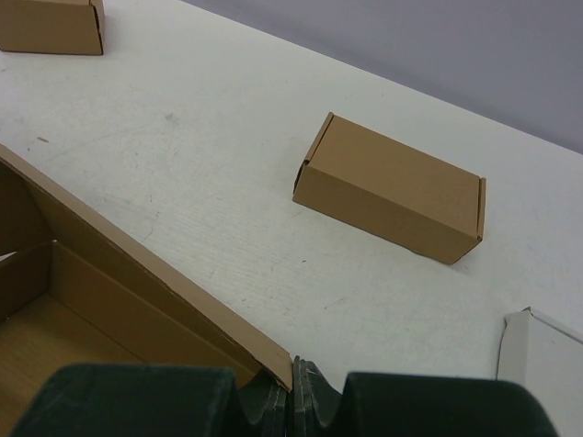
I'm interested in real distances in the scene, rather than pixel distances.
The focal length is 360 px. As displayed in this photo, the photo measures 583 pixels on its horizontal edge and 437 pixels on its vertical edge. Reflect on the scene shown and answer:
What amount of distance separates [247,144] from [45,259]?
0.785 feet

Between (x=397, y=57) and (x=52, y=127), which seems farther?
(x=397, y=57)

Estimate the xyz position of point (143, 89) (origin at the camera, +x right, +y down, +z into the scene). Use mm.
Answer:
(-179, -156, 434)

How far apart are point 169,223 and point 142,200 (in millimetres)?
37

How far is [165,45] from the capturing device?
49.8 centimetres

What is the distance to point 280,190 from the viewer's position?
1.248 feet

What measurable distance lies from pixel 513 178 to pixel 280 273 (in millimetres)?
356

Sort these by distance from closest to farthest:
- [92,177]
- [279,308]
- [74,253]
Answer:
[74,253] < [279,308] < [92,177]

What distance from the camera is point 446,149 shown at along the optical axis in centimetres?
48.4

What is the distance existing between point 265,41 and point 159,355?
49.2 centimetres

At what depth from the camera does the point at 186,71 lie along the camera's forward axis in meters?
0.47

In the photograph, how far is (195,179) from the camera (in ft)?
1.20

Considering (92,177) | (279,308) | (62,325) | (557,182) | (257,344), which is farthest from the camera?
(557,182)

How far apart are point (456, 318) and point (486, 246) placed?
4.20 inches

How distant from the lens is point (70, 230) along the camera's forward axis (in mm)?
195

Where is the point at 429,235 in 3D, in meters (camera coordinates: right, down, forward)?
(0.133, 0.016, 0.348)

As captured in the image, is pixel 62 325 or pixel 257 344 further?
pixel 62 325

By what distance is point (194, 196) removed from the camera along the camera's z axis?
13.91 inches

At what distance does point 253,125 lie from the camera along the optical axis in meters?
0.43

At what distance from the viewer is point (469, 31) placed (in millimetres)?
510

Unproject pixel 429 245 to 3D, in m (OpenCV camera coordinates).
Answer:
(0.136, 0.027, 0.355)

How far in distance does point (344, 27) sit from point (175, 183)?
0.39 metres
